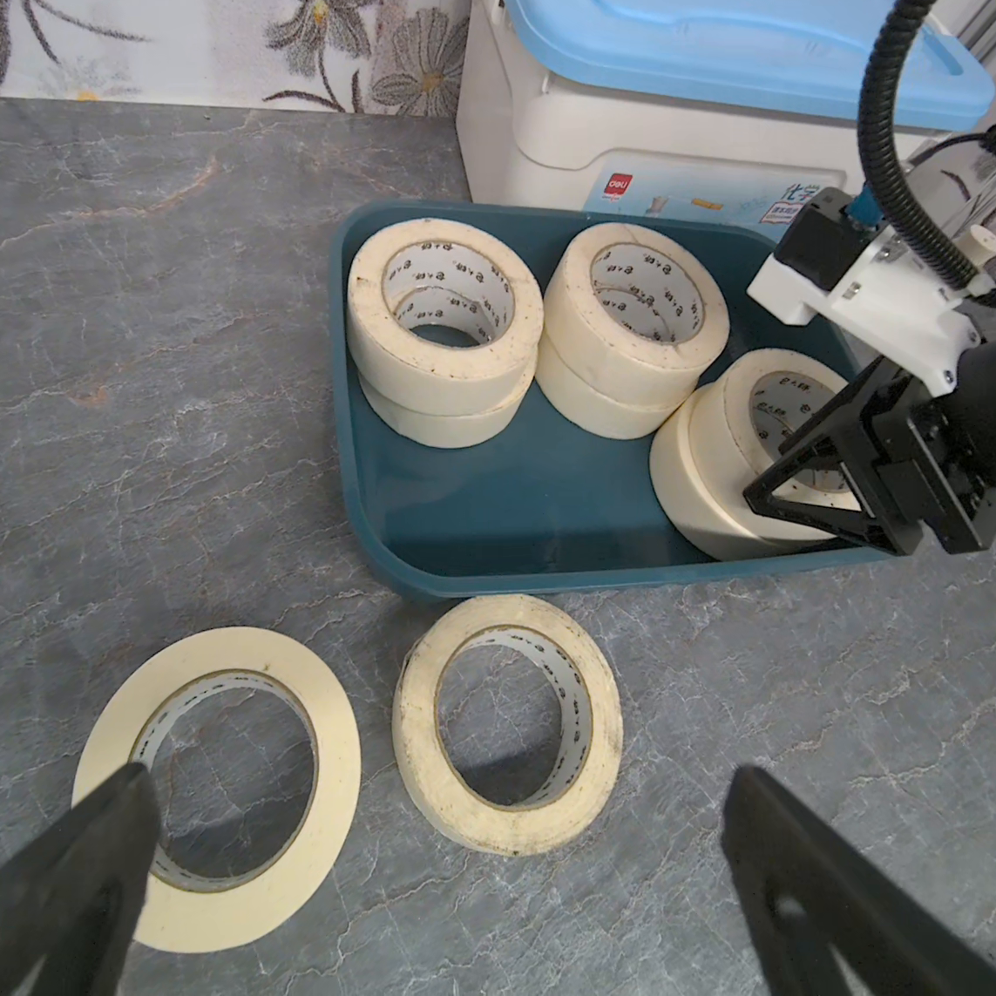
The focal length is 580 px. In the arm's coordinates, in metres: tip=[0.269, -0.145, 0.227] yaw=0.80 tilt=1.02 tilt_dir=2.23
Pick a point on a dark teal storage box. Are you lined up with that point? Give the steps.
Dark teal storage box: at (533, 493)
Spot straight below the gripper: (341, 819)
Offset right in the picture ~ 0.114 m
Offset up in the picture ~ 0.173 m
Picture right, in the arm's axes = (cos(yaw), sin(yaw)) = (cos(0.80), sin(0.80)) = (0.697, 0.717)
Picture up, in the arm's axes = (-sin(yaw), cos(yaw)) = (-0.717, 0.697)
Move = offset right * picture right + offset up * picture up = 0.114 * (0.697, 0.717) + 0.173 * (-0.717, 0.697) = (-0.045, 0.202) m
New position = tip + move = (0.269, -0.145) + (-0.045, 0.202) = (0.224, 0.057) m
Distance to move = sqrt((-0.045)**2 + 0.202**2) = 0.207 m
Lined up (within 0.02 m)? 0.207 >= 0.02, so no
